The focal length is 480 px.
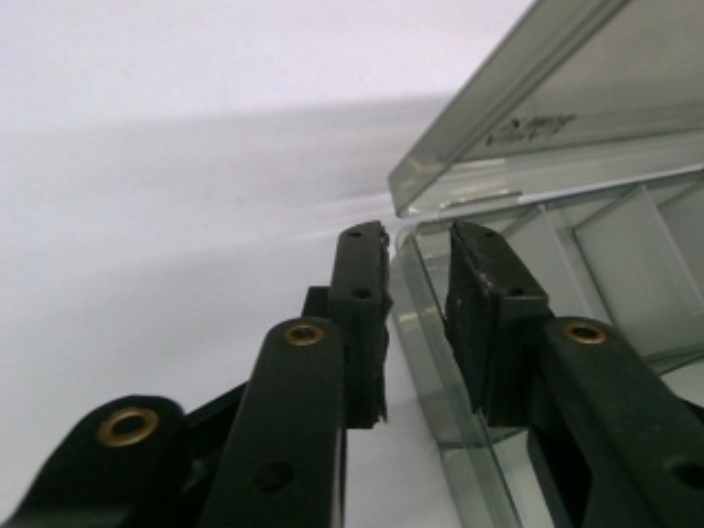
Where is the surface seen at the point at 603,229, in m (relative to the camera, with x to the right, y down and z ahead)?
(0.104, -0.014, 0.189)

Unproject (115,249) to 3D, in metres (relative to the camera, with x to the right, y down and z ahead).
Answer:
(-0.078, -0.005, 0.162)

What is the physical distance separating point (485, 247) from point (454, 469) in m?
0.09

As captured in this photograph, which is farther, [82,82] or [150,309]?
[82,82]

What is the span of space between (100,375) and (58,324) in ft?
0.07

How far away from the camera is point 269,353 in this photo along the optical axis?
0.07 m

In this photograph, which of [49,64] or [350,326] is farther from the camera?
[49,64]

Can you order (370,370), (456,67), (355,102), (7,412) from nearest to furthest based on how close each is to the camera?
(370,370), (7,412), (355,102), (456,67)

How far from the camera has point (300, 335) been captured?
0.08 m

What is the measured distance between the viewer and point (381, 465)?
156mm

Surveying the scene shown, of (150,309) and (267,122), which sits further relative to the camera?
(267,122)

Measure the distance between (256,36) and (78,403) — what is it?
0.516 feet

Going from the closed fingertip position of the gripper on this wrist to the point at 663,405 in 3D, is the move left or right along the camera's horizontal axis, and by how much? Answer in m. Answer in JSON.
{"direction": "right", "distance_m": 0.026}

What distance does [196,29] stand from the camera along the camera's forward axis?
20.2 cm

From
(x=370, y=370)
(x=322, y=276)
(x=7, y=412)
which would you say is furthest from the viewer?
(x=322, y=276)

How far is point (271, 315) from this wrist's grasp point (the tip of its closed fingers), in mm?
74

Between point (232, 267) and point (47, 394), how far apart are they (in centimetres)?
6.4

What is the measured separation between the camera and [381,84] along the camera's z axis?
0.21 metres

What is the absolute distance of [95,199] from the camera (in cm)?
16.7

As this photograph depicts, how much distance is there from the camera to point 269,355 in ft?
0.23

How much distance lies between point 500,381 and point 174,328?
11.3 centimetres

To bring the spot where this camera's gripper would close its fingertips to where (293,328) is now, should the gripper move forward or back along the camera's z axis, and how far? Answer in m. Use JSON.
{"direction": "back", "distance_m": 0.031}

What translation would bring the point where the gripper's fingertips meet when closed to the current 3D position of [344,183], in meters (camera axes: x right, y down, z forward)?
(-0.015, -0.027, 0.084)

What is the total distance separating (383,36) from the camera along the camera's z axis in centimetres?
22.5

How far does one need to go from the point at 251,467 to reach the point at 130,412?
22 millimetres

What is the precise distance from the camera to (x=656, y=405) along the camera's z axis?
0.06 m

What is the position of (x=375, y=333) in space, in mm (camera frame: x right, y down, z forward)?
(4, 12, 81)
